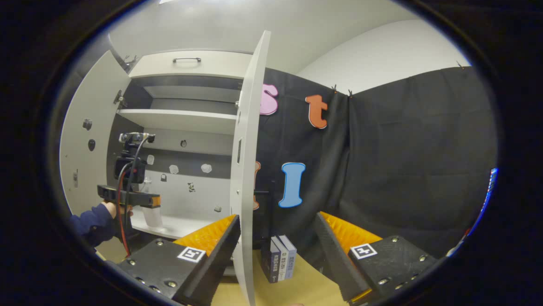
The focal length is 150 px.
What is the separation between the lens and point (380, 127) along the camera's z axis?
747 mm

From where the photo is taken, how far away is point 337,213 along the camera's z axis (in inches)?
35.10

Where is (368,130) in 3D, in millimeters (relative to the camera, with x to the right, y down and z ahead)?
(633, -166, 820)

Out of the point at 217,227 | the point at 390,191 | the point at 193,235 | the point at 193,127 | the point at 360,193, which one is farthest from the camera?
the point at 360,193

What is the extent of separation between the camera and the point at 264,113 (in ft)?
2.509

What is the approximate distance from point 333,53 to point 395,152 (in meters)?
1.249

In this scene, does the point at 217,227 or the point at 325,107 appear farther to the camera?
the point at 325,107

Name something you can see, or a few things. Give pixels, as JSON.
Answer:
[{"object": "blue sleeve", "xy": [90, 223]}, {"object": "bottle", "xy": [152, 217]}, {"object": "wooden tabletop", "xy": [303, 290]}]

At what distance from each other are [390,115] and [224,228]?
102.5 cm

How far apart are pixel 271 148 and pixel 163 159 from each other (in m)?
0.553

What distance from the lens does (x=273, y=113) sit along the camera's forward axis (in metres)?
0.792

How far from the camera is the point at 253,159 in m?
0.177

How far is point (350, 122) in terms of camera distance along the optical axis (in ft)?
3.112

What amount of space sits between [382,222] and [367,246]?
897 millimetres

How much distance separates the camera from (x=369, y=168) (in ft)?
2.558

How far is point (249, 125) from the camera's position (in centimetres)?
17.8

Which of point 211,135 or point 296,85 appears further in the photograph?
point 296,85

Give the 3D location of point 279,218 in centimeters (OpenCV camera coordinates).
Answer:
(4.6, 43.3, 79.2)
